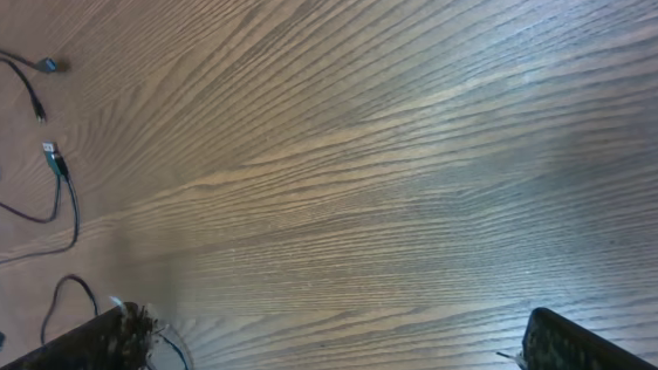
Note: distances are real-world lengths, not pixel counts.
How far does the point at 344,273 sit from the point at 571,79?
0.232 m

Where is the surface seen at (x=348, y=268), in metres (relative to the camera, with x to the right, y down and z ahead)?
(0.018, 0.076, 0.345)

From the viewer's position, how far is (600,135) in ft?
0.732

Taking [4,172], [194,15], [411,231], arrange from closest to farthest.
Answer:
[411,231], [194,15], [4,172]

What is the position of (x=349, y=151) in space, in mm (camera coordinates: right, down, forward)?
(17, -27, 313)

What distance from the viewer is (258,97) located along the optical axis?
34.6 centimetres

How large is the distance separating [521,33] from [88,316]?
73.4cm

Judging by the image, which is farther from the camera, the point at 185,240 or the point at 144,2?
the point at 185,240

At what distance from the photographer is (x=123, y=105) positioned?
0.447 metres

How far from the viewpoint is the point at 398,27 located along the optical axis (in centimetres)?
26.8

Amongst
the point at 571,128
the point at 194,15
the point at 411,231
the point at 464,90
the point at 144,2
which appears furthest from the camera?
the point at 144,2

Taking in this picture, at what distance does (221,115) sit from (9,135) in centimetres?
46.2

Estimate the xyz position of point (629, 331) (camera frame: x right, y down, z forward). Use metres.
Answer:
(0.199, 0.097, 0.242)

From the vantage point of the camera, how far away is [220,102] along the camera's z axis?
1.213ft

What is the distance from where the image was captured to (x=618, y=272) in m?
0.236

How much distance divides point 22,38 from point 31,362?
0.620 metres

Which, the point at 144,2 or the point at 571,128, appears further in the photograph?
the point at 144,2

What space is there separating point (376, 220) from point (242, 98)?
0.545ft

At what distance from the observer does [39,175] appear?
0.598 m

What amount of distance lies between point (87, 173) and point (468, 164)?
502mm

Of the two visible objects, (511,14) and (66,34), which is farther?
(66,34)

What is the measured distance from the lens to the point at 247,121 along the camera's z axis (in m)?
0.359

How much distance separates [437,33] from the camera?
25.5 cm
